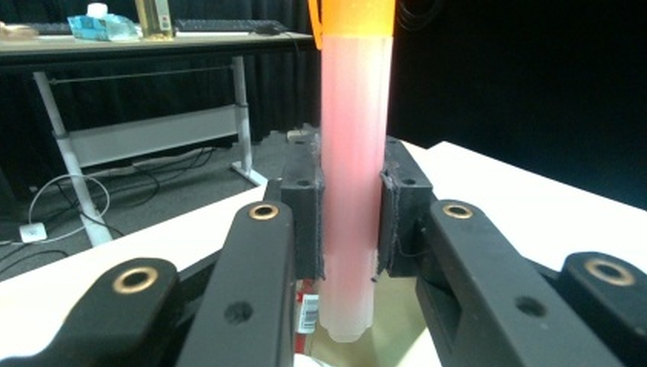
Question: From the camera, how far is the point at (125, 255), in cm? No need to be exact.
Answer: 30 cm

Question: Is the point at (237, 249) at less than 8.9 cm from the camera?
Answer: yes

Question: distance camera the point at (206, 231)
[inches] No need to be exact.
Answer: 13 in

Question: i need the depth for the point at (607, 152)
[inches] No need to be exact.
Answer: 31 in

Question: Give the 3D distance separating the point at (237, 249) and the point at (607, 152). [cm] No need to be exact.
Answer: 100 cm

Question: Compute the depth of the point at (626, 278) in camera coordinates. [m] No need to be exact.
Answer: 0.06 m

